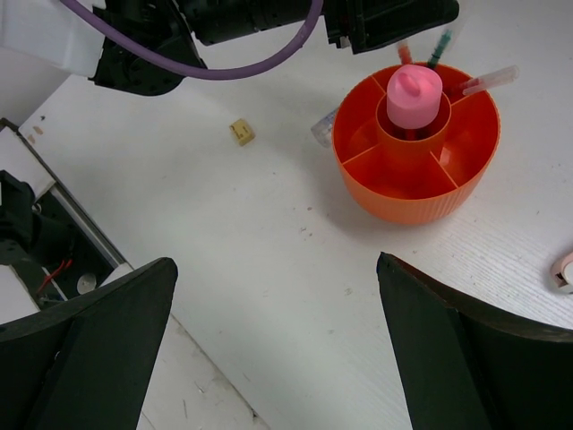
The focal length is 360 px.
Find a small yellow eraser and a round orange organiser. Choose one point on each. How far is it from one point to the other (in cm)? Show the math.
Small yellow eraser: pixel (243, 133), depth ~ 47.6 cm
Round orange organiser: pixel (405, 181), depth ~ 36.3 cm
Difference in the image plane ~ 19.5 cm
Depth difference = 47.6 - 36.3 = 11.3 cm
Straight-line distance = sqrt(difference in the image plane**2 + depth difference**2) = sqrt(19.5**2 + 11.3**2) = 22.5 cm
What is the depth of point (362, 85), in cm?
35.6
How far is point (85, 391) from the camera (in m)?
0.084
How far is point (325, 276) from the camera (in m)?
0.396
